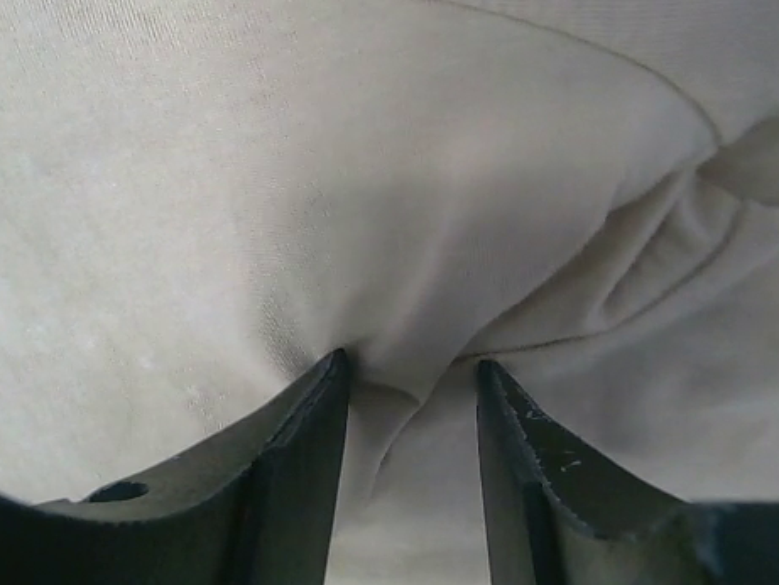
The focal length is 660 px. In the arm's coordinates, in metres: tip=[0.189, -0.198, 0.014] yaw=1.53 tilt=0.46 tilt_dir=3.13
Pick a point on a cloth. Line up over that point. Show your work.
Cloth: at (632, 142)
Where the gripper would land: (410, 373)
Offset right in the image ≈ 0.041 m
Offset up in the image ≈ 0.054 m
Image right, in the arm's axes = (cos(yaw), sin(yaw)) = (cos(1.53), sin(1.53)) = (0.041, 0.999)
Image up, in the arm's axes = (-sin(yaw), cos(yaw)) = (-0.999, 0.041)
Move = offset right × image right + offset up × image up = 0.041 × (0.041, 0.999) + 0.054 × (-0.999, 0.041) = (-0.052, 0.043) m
Target = tip + move = (0.189, -0.198) + (-0.052, 0.043) = (0.137, -0.155) m
Distance to move = √((-0.052)² + 0.043²) = 0.067 m
Lined up already (within 0.02 m)? 0.067 ≥ 0.02, so no
